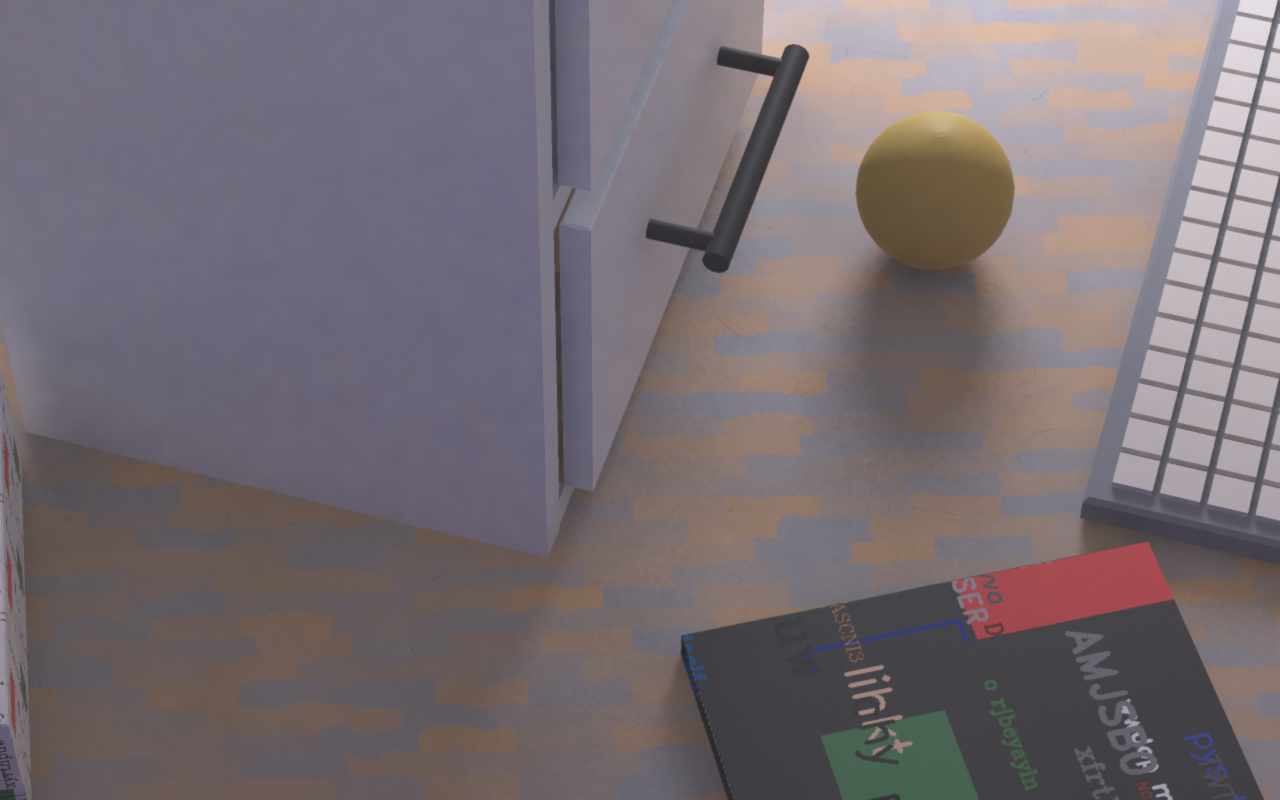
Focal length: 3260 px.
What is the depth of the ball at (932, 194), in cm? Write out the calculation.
Physical size ≈ 6.4 cm
Edges: (900, 260), (970, 120)
Size in pixels = sqrt((970 - 900)^2 + (260 - 120)^2) = 157 px
Depth = focal length * physical size / size in pixels = 3260 * 6.4 / 157 = 132.9 cm
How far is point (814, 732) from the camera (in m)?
1.21
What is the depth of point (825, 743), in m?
1.21
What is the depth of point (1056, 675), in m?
1.23
